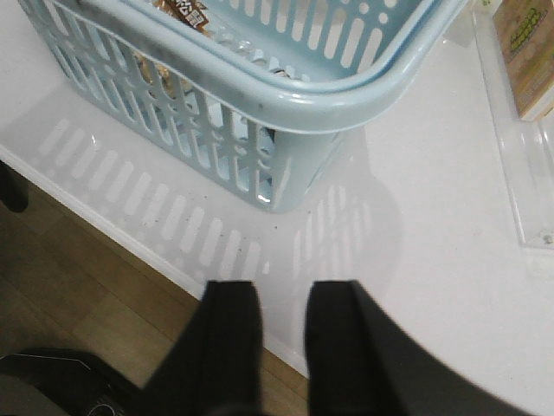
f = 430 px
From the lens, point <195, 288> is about 33.5 cm away.
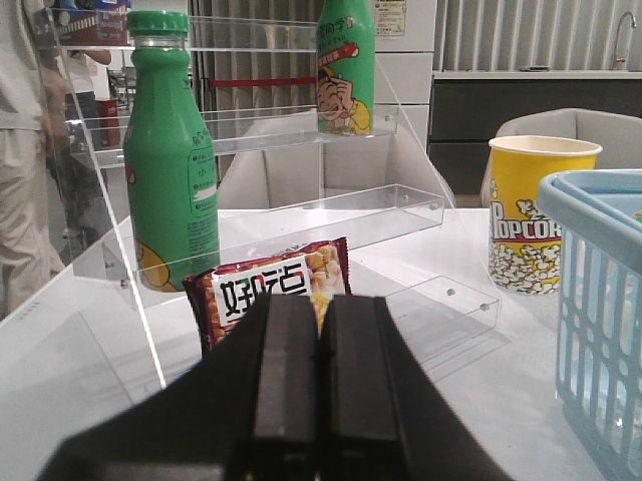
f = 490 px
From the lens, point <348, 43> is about 50.7 cm away.
